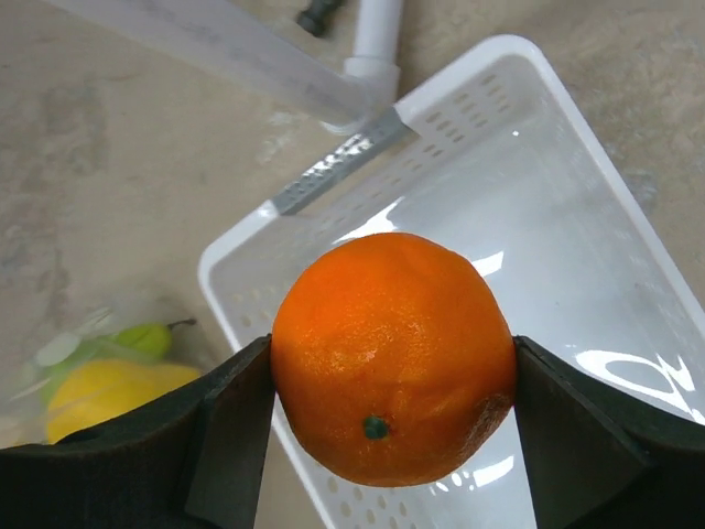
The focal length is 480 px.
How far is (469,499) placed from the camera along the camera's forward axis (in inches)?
11.94

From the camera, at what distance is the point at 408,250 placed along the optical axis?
130mm

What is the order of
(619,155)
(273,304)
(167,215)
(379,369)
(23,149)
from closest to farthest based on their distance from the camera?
(379,369)
(619,155)
(273,304)
(167,215)
(23,149)

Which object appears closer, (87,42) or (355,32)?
(355,32)

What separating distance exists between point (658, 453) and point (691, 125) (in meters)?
0.247

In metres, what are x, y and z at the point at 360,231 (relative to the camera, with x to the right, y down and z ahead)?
(0.006, -0.022, 0.322)

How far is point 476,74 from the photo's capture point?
20.5 centimetres

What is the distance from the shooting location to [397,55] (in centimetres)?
30.2

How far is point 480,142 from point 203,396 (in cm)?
23.3

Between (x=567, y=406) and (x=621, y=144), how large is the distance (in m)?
0.213

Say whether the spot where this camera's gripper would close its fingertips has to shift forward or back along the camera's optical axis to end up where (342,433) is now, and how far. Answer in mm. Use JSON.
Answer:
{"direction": "back", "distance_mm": 28}

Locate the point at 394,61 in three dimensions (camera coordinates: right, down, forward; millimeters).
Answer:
(26, -123, 289)

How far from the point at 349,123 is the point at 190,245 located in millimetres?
184

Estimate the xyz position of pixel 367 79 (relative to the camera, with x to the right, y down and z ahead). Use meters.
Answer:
(0.009, -0.102, 0.266)

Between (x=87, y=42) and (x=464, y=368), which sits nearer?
(x=464, y=368)

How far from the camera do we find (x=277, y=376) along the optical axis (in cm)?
13.3

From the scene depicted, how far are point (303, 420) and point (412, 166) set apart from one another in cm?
18.3

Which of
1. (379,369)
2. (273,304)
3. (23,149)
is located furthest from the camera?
(23,149)

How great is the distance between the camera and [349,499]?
26.8 centimetres

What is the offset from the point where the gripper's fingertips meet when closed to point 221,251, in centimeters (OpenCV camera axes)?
(-8.4, -3.5, 12.2)

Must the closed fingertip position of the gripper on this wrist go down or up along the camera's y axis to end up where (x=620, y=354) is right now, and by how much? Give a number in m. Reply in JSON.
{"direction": "down", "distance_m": 0.023}

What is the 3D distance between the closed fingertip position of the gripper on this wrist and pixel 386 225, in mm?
176

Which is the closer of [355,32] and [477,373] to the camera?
[477,373]

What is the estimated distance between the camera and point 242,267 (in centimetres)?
28.8

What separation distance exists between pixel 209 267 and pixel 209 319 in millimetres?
122

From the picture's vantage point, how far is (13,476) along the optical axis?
50 millimetres

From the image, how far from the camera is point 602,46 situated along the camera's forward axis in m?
0.253
